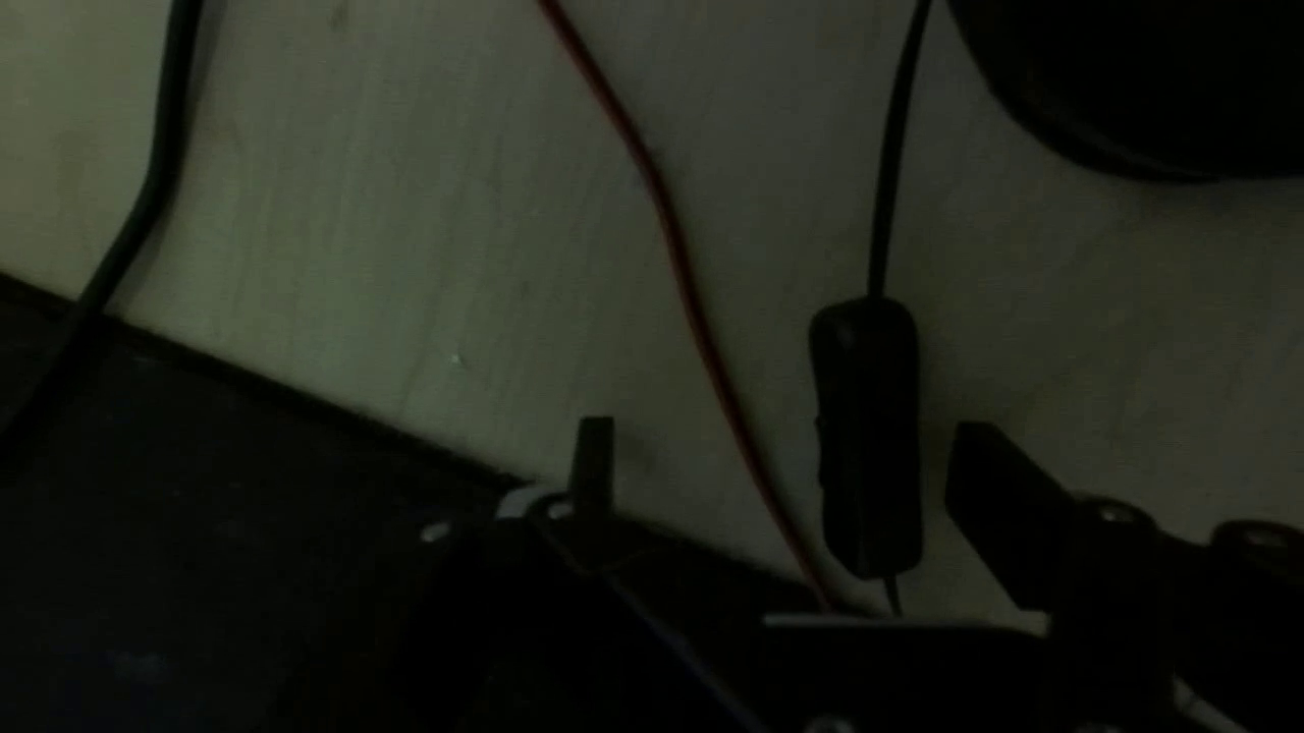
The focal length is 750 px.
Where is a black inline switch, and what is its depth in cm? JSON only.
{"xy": [862, 329], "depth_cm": 14.4}
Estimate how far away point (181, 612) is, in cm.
17.6
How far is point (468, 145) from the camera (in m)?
0.144
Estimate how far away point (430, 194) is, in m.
0.147
